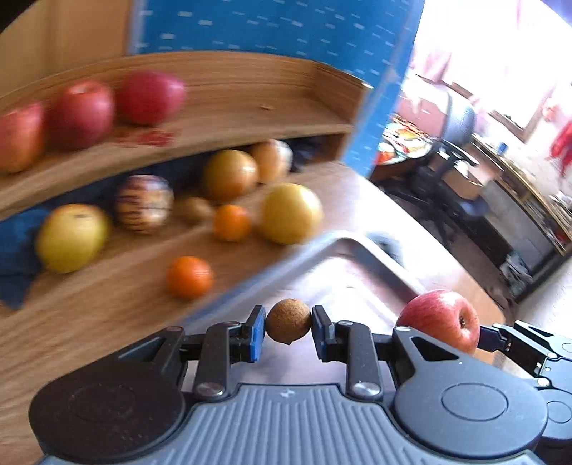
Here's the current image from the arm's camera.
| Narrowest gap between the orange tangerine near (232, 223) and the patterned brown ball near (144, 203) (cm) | 4cm |
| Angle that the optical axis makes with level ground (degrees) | 43° |
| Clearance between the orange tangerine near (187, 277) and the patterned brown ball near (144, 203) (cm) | 5cm |
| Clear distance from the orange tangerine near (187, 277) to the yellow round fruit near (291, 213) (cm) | 7cm |
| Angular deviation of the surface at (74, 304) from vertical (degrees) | 90° |
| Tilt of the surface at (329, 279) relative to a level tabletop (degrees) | 2° |
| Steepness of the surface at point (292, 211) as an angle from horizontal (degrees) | 43° |
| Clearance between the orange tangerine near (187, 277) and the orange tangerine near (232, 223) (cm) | 4cm |
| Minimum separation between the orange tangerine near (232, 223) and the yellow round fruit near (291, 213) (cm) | 1cm |
